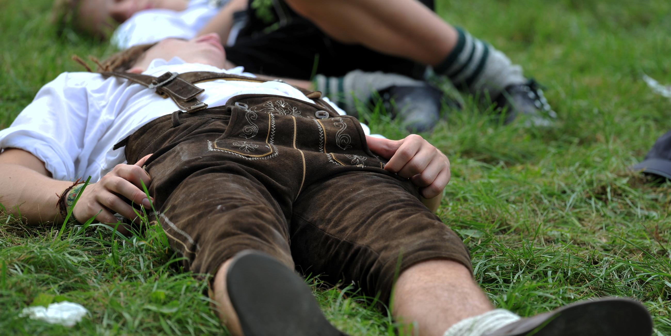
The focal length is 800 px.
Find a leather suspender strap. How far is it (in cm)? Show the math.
Position in the image: (189, 89)
Opposite edges: (101, 73), (330, 105)
Apparent span = sqrt((330 - 101)^2 + (105 - 73)^2) = 231 px
Physical span ≈ 37.5 cm
Distance = focal length * physical span / apparent span = 800 * 37.5 / 231 = 129.9 cm
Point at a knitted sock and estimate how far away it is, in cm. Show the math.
Position in the image: (358, 86)
Opposite edges: (317, 90), (420, 81)
Apparent span = sqrt((420 - 317)^2 + (90 - 81)^2) = 103 px
Physical span ≈ 24.4 cm
Distance = focal length * physical span / apparent span = 800 * 24.4 / 103 = 189.5 cm
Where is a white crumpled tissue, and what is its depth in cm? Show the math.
Position in the image: (57, 313)
Opposite edges: (21, 312), (86, 313)
Apparent span = sqrt((86 - 21)^2 + (313 - 312)^2) = 65 px
Physical span ≈ 7.7 cm
Distance = focal length * physical span / apparent span = 800 * 7.7 / 65 = 94.8 cm
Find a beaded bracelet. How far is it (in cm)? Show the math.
Position in the image: (68, 197)
Opposite edges: (60, 213), (80, 178)
Apparent span = sqrt((80 - 60)^2 + (213 - 178)^2) = 40 px
Physical span ≈ 5.8 cm
Distance = focal length * physical span / apparent span = 800 * 5.8 / 40 = 116.0 cm
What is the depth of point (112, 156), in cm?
126.6
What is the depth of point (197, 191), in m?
1.049
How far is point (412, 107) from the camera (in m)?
1.802
